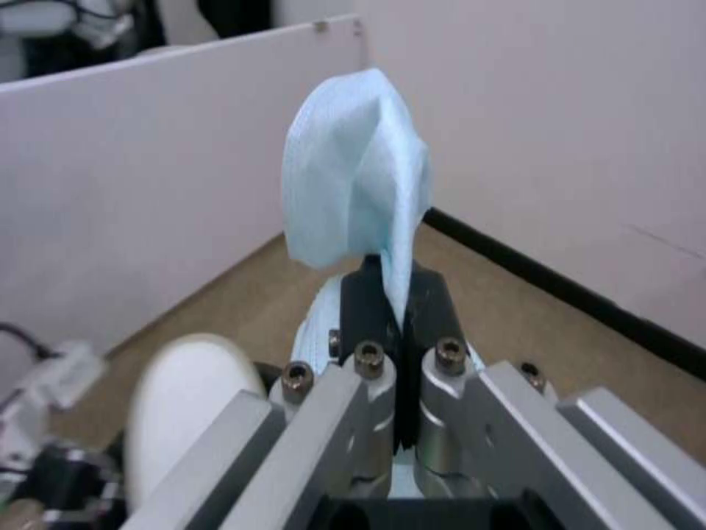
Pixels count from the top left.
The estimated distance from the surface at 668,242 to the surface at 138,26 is 136.7 centimeters.
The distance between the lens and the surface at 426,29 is 91.3 centimeters.
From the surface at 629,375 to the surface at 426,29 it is 78.0 centimeters.
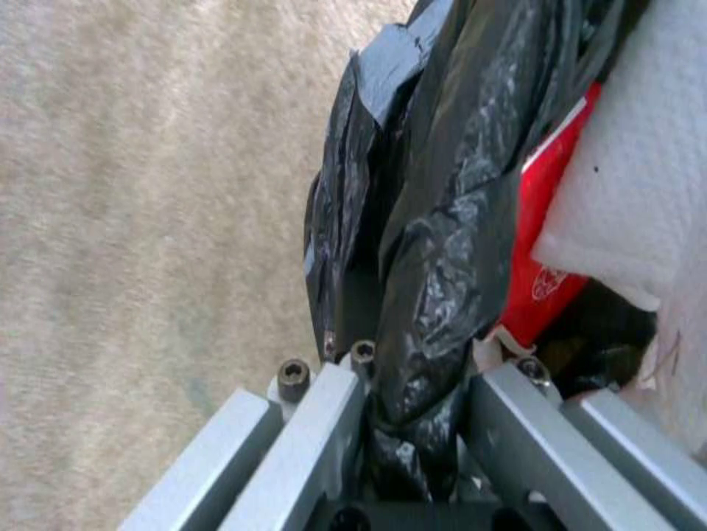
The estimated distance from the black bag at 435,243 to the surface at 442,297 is 0.9 centimeters.
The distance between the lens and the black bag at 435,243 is 7.5 centimeters.
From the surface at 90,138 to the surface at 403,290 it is 30.1 centimeters.
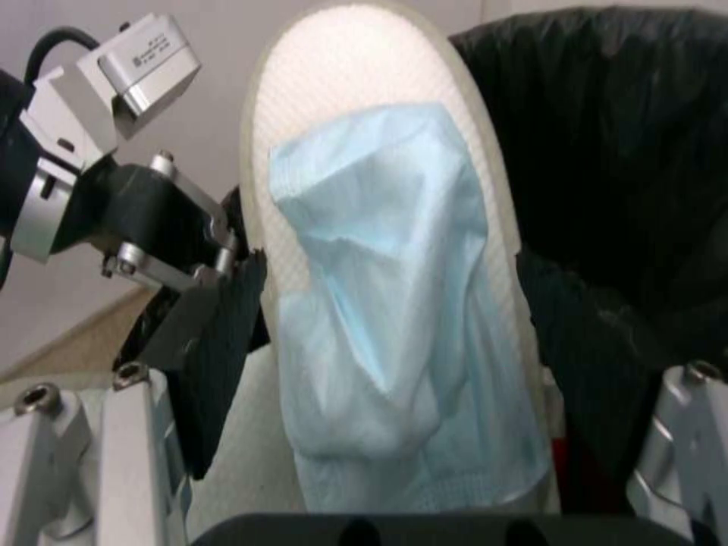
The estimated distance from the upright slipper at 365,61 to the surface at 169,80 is 9.6 centimeters.
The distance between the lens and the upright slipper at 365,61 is 15.7 centimeters.
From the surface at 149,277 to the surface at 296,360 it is 8.0 centimeters.
